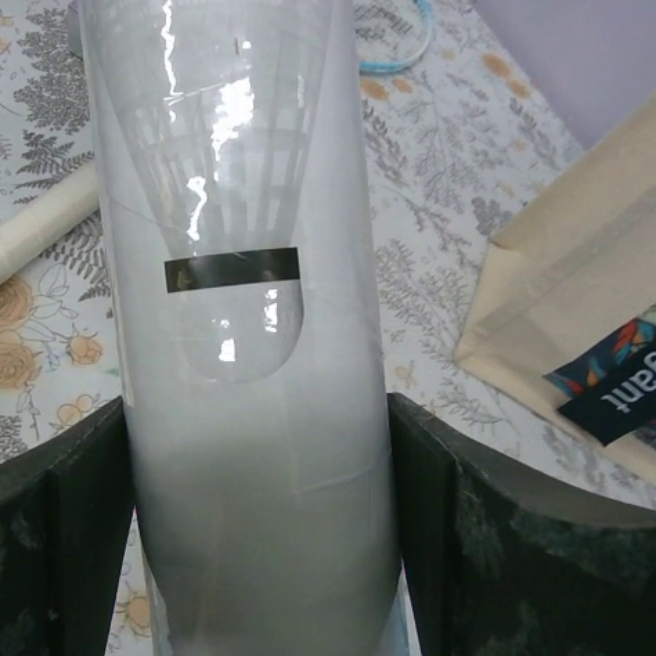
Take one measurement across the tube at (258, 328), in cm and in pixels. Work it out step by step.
True size ≈ 5.5 cm
Edges: (120, 341), (377, 318)
Apparent size = √((377 − 120)² + (341 − 318)²) = 258 px
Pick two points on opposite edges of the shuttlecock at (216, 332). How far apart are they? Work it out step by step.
True size ≈ 5.5 cm
Edges: (120, 341), (378, 318)
Apparent size = √((378 − 120)² + (341 − 318)²) = 259 px
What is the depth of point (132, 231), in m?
0.107
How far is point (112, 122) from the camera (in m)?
0.108
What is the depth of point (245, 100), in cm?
10.2
